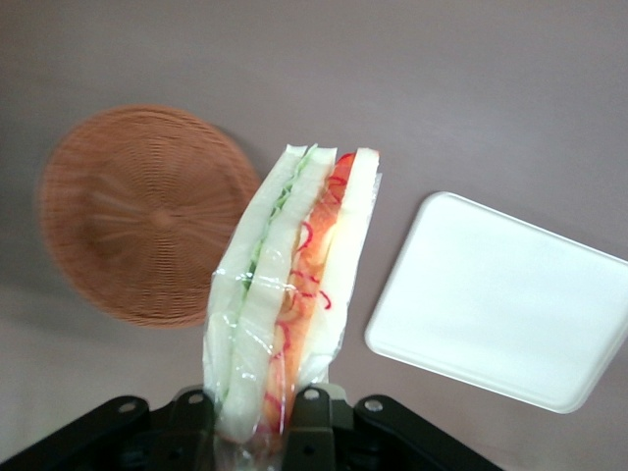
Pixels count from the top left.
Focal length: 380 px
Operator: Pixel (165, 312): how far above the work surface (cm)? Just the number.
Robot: 3.6
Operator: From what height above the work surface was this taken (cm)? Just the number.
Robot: 53.4
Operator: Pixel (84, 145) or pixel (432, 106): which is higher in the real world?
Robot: pixel (84, 145)
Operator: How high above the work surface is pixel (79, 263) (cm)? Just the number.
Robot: 3.8
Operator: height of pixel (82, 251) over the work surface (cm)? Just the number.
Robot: 2.9
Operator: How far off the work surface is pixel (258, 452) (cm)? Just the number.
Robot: 44.6
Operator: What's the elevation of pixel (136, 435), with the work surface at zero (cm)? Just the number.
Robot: 45.1
